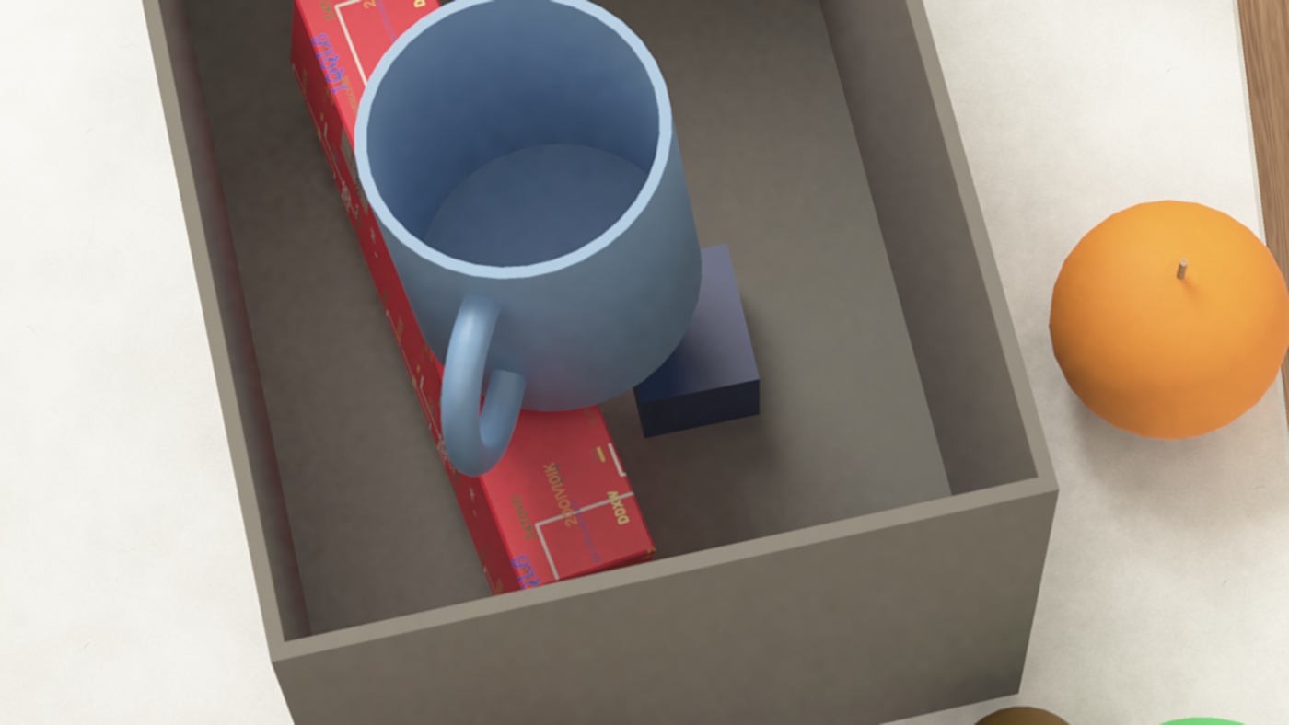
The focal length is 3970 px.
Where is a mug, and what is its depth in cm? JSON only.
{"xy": [523, 185], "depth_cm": 112.6}
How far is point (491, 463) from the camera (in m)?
1.06
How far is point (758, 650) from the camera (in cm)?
105.4
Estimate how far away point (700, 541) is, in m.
1.16
